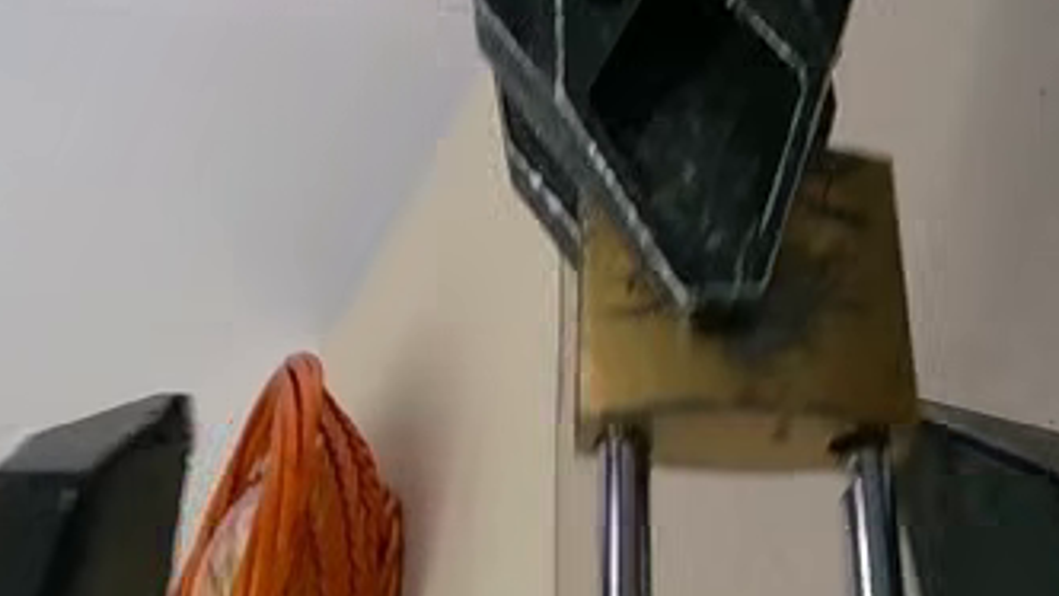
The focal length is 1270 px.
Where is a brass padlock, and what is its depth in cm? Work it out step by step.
Location: (802, 387)
Endpoints: (603, 488), (889, 456)
Size in pixels = √((889 − 603)² + (488 − 456)²) = 288 px
Actual size ≈ 2.1 cm
Depth = focal length × actual size / size in pixels = 1270 × 2.1 / 288 = 9.3 cm
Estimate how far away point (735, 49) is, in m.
0.087
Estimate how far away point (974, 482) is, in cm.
9.1
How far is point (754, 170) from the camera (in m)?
0.085
